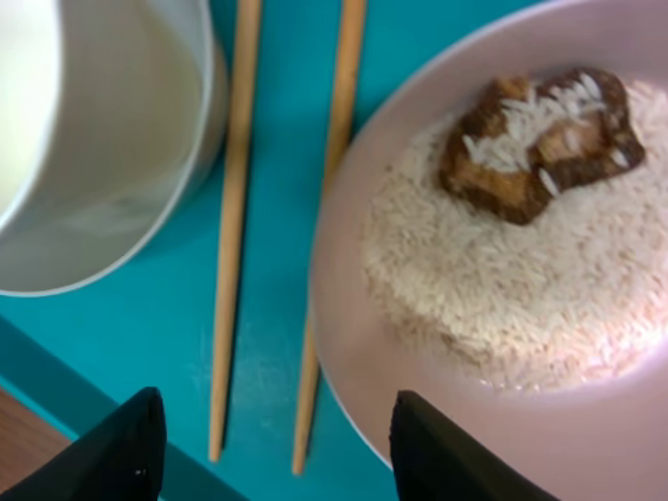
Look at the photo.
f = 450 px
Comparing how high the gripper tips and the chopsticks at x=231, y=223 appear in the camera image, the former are lower.
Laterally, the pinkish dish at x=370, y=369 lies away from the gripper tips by 0.03 meters right.
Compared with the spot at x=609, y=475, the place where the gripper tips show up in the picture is higher.
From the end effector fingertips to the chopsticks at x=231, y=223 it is 0.08 meters.
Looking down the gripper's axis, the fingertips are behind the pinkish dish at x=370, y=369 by 0.03 meters.
